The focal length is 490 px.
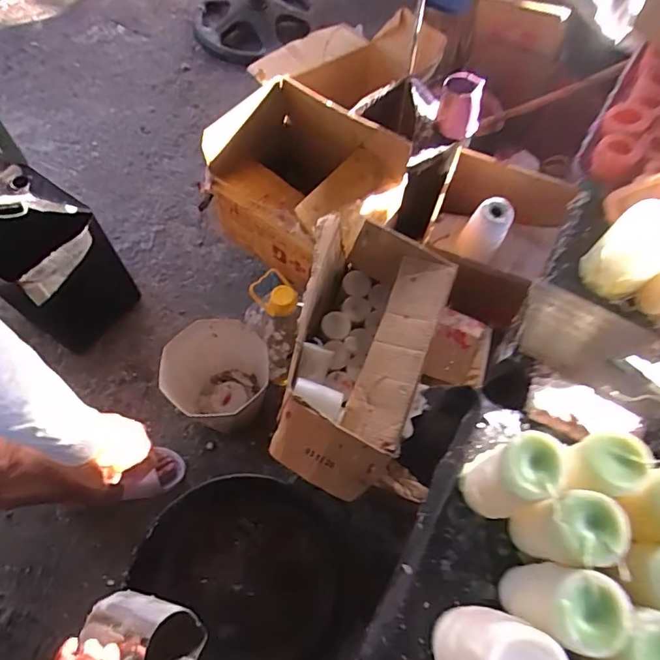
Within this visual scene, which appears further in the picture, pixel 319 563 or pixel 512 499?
pixel 319 563

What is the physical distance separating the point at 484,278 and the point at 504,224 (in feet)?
0.412

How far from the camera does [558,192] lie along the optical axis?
45.50 inches

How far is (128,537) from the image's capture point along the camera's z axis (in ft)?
3.420

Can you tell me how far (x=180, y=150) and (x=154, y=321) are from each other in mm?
534

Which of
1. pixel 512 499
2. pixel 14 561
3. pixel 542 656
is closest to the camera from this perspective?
pixel 542 656

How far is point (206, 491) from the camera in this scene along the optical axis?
1051mm

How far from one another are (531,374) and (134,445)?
443mm

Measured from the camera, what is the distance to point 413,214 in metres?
1.228

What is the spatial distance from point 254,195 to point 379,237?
33.2cm

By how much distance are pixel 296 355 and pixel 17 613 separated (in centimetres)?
77.6

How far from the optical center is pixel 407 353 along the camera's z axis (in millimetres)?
798

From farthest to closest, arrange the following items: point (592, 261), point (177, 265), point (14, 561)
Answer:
point (177, 265) → point (14, 561) → point (592, 261)

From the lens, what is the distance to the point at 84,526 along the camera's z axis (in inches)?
41.34

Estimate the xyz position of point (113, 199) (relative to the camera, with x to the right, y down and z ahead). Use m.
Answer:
(-0.612, -0.370, 1.395)

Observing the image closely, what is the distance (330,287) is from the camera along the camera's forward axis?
93.8cm

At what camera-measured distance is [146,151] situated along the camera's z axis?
4.692ft

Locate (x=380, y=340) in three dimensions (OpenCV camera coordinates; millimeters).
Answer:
(85, 17, 827)

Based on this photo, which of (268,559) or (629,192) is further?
(268,559)

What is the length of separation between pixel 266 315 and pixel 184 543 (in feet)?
1.774

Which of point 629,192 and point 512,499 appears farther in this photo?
point 629,192

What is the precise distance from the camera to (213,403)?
1.160 m

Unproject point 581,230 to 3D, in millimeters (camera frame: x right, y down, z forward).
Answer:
(311, -123, 609)
